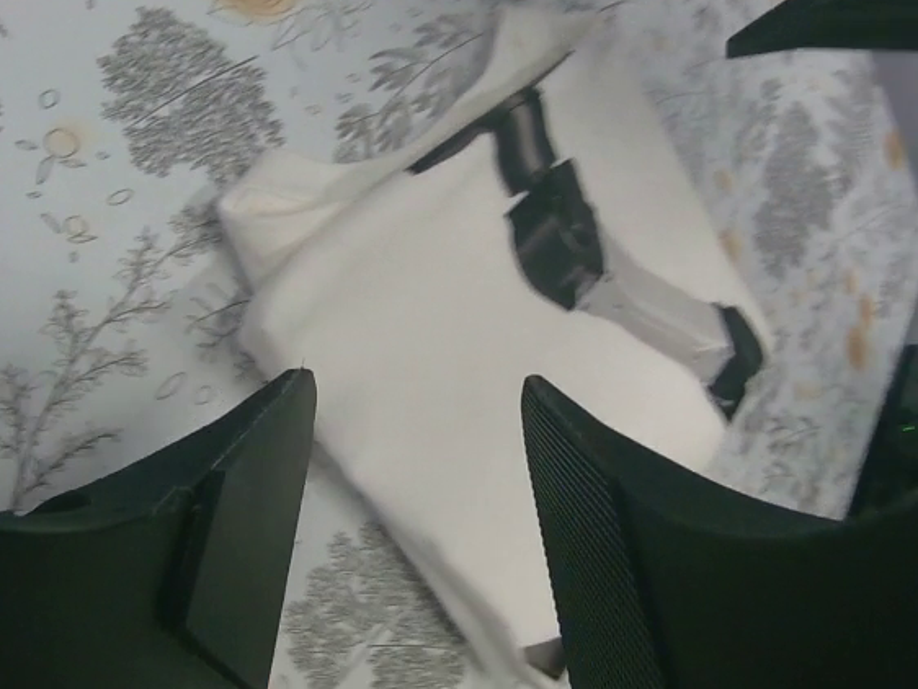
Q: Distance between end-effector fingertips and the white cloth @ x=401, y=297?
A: 89 millimeters.
